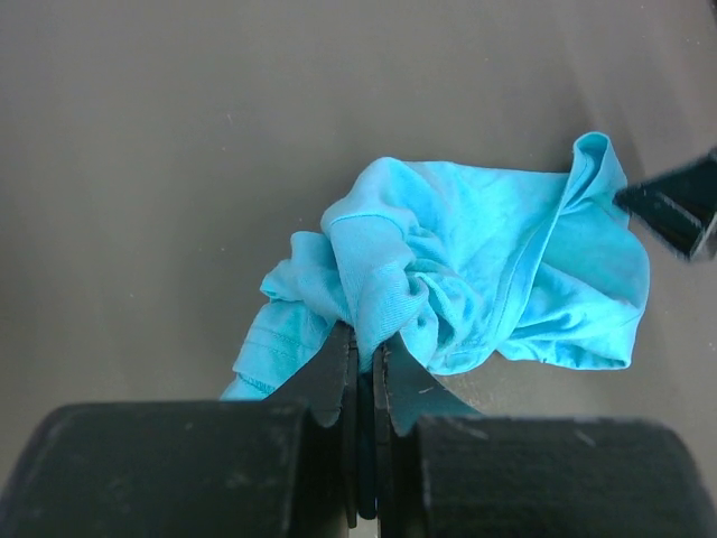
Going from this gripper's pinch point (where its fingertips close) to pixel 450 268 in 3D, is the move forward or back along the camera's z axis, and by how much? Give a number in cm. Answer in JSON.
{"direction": "forward", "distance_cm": 13.2}

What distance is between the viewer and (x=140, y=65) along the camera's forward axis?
0.976 ft

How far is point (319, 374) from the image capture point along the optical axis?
0.09 m

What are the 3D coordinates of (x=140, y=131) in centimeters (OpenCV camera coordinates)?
(-15.2, -9.3, 29.4)

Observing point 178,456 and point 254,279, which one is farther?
point 254,279

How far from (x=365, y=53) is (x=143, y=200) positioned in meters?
0.20

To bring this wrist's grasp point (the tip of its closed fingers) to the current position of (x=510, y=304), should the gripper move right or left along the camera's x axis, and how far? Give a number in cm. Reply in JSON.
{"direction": "right", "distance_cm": 10.0}

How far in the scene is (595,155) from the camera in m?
0.34

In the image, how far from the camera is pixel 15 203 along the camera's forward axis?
27.4 centimetres

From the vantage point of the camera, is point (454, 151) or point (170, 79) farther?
point (454, 151)

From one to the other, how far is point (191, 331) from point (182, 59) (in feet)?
0.62

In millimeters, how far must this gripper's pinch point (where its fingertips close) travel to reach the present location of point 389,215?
52

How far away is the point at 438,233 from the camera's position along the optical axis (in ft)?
0.94

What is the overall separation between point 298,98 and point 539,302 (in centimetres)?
22.7

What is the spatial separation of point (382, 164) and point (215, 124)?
0.444 feet

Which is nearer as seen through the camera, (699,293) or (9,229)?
(9,229)

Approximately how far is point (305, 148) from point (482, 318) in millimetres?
174

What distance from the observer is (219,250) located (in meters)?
0.30

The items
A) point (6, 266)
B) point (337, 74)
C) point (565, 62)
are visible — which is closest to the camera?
point (6, 266)

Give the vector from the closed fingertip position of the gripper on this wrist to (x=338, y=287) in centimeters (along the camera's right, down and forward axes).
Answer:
(-1.0, -1.3, 0.0)

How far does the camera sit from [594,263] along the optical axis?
0.33 meters

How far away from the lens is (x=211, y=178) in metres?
0.30

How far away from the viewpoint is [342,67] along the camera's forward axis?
33.0cm

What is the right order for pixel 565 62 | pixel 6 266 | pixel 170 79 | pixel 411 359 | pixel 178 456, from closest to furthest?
pixel 178 456 → pixel 411 359 → pixel 6 266 → pixel 170 79 → pixel 565 62

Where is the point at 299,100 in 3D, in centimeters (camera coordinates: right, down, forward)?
(-4.7, -12.4, 32.0)

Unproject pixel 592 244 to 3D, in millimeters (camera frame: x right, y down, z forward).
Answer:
(178, -19, 339)

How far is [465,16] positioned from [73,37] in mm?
291
